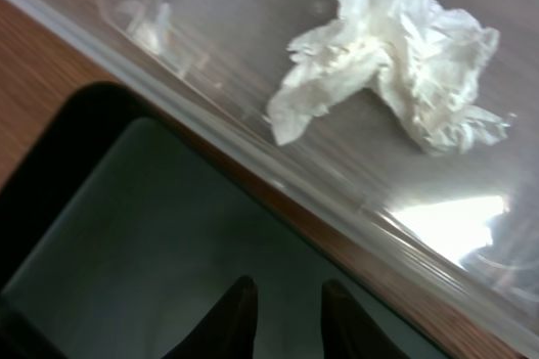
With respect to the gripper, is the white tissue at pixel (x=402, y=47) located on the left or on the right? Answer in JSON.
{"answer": "right"}
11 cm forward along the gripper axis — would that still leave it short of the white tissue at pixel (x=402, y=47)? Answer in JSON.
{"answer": false}
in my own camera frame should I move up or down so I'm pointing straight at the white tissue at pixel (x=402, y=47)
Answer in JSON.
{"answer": "up"}
